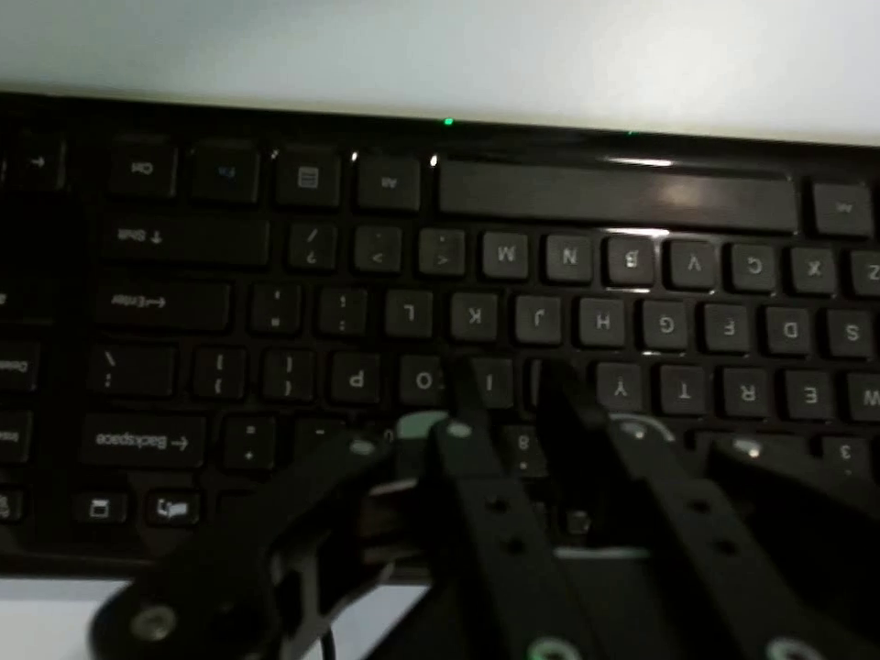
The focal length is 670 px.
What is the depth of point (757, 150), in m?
0.212
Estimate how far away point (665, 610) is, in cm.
8.6
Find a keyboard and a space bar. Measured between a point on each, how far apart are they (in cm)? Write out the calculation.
Keyboard: pixel (124, 291), depth ≈ 18.8 cm
Space bar: pixel (642, 198), depth ≈ 20.4 cm
Gap in the image plane ≈ 15.4 cm
Depth gap = 20.4 - 18.8 = 1.6 cm
Distance = sqrt(gap in the image plane^2 + depth gap^2) = sqrt(15.4^2 + 1.6^2) = 15.5 cm
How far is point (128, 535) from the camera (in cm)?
17.9
